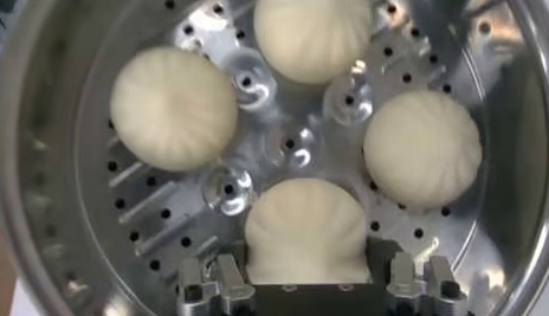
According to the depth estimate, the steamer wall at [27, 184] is twenty centimetres from the camera.
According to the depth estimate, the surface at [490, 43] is twenty-four centimetres from the camera.
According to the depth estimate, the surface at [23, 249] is nineteen centimetres from the camera.
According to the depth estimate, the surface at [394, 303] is fifteen centimetres from the camera.
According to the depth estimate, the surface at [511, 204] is twenty-three centimetres from the camera.
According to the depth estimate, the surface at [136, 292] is twenty-five centimetres from the camera.
